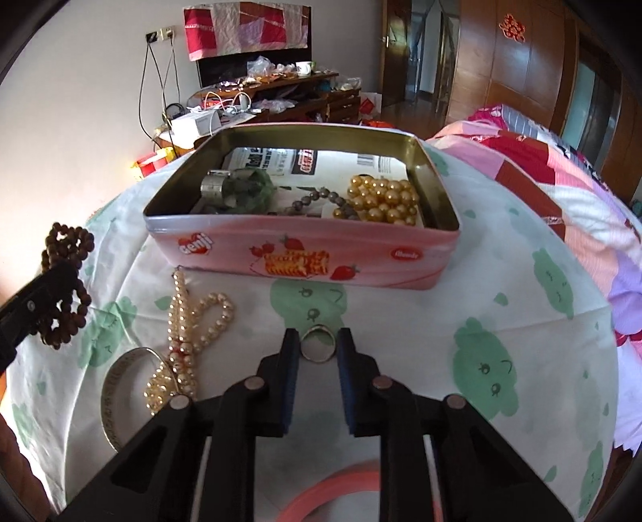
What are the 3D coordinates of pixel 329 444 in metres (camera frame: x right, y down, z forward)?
(0.007, 0.078, 0.093)

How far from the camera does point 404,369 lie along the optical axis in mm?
113

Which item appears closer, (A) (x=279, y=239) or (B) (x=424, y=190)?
(A) (x=279, y=239)

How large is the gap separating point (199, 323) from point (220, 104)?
1.308m

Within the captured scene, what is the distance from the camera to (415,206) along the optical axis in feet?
0.555

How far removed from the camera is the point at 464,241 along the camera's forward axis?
0.167 metres

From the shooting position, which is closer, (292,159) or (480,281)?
(480,281)

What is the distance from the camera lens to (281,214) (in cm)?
18.3

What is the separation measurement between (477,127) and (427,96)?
3723 millimetres

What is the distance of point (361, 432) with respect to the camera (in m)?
0.064

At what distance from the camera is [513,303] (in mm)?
129

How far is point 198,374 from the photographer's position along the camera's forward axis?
4.43 inches

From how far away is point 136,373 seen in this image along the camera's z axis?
10.9 centimetres

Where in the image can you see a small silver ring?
[318, 344]

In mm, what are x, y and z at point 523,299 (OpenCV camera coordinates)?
(153, 18, 129)

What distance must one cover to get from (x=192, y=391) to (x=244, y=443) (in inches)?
2.69

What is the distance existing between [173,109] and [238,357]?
4.817 feet

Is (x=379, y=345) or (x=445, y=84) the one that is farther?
(x=445, y=84)
